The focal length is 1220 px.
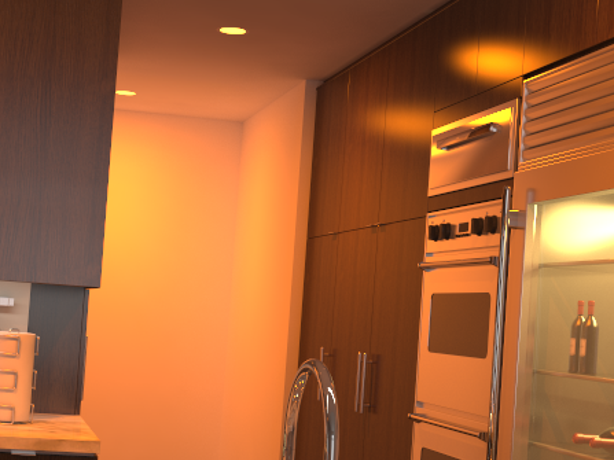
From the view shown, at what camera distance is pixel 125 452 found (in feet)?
25.3

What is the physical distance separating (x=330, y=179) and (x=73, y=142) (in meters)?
2.31

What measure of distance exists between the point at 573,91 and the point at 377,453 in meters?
1.98

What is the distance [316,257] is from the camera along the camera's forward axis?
6.21 m

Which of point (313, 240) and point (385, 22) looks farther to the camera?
point (313, 240)

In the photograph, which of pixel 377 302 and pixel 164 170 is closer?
pixel 377 302

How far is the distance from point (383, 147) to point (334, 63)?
915 mm

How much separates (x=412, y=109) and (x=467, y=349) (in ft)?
3.93

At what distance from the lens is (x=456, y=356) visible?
14.0ft

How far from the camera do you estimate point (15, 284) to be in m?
4.17

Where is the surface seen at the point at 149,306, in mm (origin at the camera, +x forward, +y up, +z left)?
(7813, -497, 1021)

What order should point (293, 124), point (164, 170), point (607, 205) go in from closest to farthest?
1. point (607, 205)
2. point (293, 124)
3. point (164, 170)

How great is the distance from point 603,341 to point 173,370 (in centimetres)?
484

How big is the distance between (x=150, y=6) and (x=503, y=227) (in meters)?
2.03

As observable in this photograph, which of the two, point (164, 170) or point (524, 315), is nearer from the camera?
point (524, 315)

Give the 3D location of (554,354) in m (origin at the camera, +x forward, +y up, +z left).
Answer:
(3.60, -0.36, -0.72)

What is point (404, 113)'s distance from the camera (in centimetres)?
508

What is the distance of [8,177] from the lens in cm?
389

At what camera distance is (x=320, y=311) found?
6.05m

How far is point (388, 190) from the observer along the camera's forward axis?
520 centimetres

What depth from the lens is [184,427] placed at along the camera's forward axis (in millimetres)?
7829

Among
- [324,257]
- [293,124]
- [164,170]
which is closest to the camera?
[324,257]

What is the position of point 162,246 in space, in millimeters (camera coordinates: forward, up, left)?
(7858, -107, 936)
